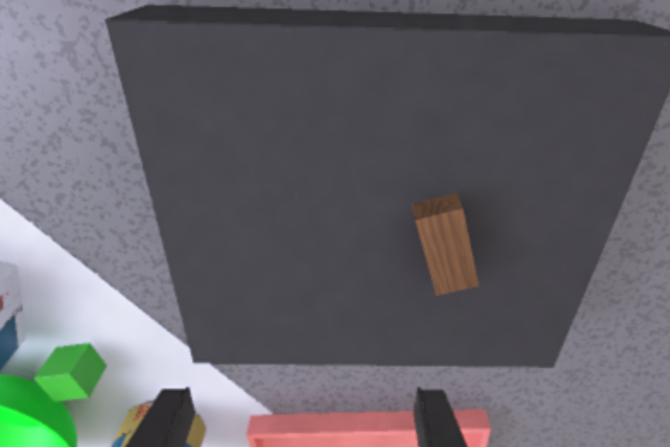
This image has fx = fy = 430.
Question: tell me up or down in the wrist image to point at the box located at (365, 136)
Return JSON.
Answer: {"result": "up"}

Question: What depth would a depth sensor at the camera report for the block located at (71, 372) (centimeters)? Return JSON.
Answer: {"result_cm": 29.2}

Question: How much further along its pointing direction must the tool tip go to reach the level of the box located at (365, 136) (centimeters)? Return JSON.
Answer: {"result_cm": 9.7}

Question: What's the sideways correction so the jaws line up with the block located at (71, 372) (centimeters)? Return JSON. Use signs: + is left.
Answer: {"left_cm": 17.7}

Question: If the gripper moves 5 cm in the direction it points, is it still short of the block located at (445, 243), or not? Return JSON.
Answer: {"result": true}

